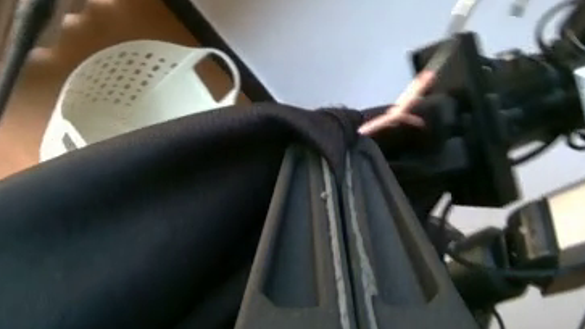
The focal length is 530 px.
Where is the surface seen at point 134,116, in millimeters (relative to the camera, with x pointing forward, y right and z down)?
(1392, -421, -127)

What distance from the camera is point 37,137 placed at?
130.7 centimetres

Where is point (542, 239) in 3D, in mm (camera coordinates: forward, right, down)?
(531, 255, 77)

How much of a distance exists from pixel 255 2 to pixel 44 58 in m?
0.604

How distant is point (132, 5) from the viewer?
162.8 cm

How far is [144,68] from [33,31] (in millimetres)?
742

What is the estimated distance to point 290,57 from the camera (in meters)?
1.585

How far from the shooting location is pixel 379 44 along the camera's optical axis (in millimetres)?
1418

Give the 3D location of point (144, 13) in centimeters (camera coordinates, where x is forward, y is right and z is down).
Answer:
(164.6, -46.6, -47.4)

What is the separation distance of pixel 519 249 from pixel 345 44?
3.320 ft

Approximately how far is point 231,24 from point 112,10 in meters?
0.359

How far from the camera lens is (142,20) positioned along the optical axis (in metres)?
1.631

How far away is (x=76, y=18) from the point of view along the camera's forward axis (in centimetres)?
149.0

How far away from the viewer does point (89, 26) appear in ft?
4.955

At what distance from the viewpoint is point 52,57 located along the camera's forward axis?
141.1 cm

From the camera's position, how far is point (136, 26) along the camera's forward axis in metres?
1.611
